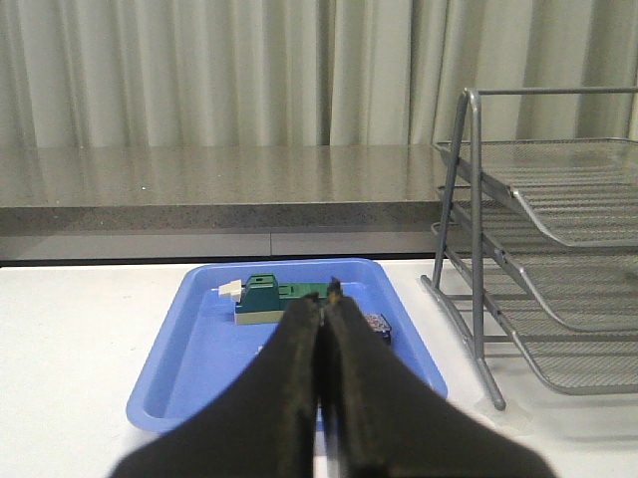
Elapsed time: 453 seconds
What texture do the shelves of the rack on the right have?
A fine metal mesh

Which is farther away in this picture, the point at [69, 432] or the point at [450, 101]? Answer in JSON.
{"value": "point at [450, 101]"}

State how much farther from the camera the point at [180, 112] is than the point at [463, 98]. [millimetres] No need to be exact. Answer in JSON.
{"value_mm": 747}

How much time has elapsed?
The elapsed time is 453 seconds.

If you measured straight from the point at [463, 98] to the white tabletop at [70, 359] with a ruler, what would you get in millimetres? No need to be exact. Answer in JSON.
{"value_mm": 473}

Which sits in front relative to the camera, the point at [51, 127] or the white tabletop at [70, 359]? Answer in JSON.
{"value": "white tabletop at [70, 359]"}

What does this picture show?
It shows a gripper reaching toward a blue tray with small objects on a white table, next to a metal mesh rack.

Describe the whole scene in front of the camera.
A shallow blue tray holding a few small items, including a dark green object, sits on a white table. A tiered metal mesh rack stands on the right, and a dark, blurry gripper reaches in from the bottom. Behind the table are a long grey-brown surface and a pale pleated curtain.

